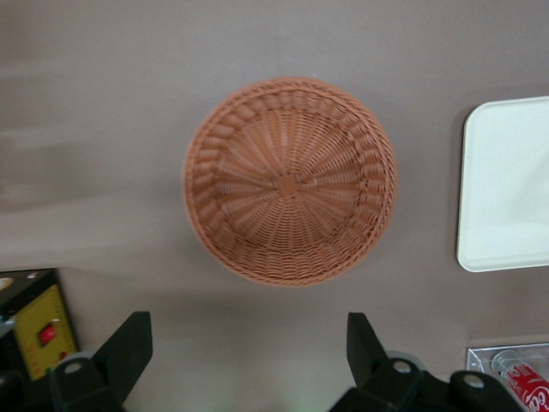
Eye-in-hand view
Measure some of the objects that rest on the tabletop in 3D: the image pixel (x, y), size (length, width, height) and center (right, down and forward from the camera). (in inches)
brown wicker basket: [291, 181]; [11.1, 11.0, 2.3]; [0.8, -1.1, 18.9] in

